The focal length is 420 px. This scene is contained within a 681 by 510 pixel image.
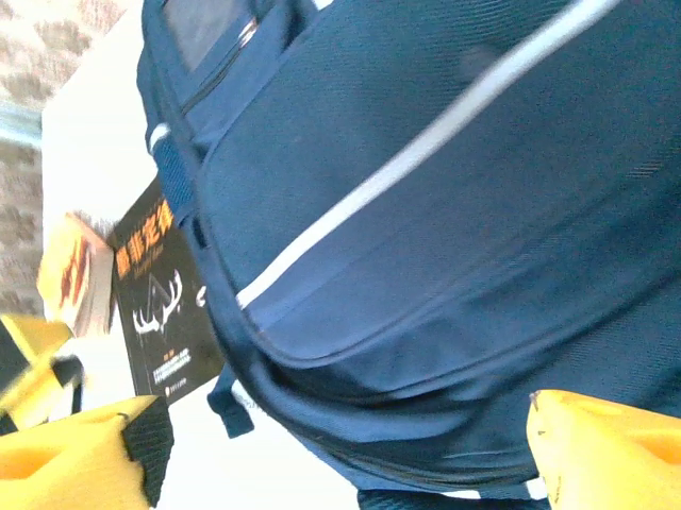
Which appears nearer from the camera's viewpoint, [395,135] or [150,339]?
[395,135]

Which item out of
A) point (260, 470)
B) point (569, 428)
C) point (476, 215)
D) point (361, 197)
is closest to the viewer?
point (569, 428)

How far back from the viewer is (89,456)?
0.07 metres

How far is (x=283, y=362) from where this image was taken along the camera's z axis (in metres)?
0.22

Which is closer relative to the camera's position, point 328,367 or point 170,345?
point 328,367

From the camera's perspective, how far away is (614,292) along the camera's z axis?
137mm

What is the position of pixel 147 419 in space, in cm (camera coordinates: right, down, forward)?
(-4.0, 3.3, 8.3)

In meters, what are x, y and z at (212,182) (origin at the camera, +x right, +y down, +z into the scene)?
(-0.081, -0.045, 0.256)

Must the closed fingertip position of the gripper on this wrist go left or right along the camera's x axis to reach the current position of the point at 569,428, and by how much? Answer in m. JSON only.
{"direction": "right", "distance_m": 0.041}

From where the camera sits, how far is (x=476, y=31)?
156 mm

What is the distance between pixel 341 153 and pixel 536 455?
0.478 ft

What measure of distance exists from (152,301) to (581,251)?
0.37 m

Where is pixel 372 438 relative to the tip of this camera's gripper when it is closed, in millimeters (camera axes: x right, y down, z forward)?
(12, 48, 95)

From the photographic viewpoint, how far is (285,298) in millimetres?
213

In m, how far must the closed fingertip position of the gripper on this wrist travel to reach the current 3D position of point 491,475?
0.09

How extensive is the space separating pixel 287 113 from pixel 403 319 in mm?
124

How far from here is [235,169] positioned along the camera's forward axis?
0.24 meters

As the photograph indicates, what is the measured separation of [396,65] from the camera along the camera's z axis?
0.18 meters

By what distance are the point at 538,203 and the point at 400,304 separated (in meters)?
0.07

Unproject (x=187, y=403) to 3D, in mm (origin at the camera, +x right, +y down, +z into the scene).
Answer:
(-138, 132, 366)

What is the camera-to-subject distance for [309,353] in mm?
205

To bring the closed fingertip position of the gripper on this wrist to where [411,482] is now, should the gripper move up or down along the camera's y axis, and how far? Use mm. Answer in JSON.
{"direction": "down", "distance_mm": 59}

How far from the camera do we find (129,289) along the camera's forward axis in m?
0.43

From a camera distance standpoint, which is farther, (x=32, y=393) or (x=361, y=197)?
(x=32, y=393)

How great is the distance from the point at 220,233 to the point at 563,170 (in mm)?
185

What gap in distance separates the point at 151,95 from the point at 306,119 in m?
0.20

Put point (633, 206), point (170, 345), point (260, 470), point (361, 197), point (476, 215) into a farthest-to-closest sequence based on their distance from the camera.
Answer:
1. point (170, 345)
2. point (260, 470)
3. point (361, 197)
4. point (476, 215)
5. point (633, 206)
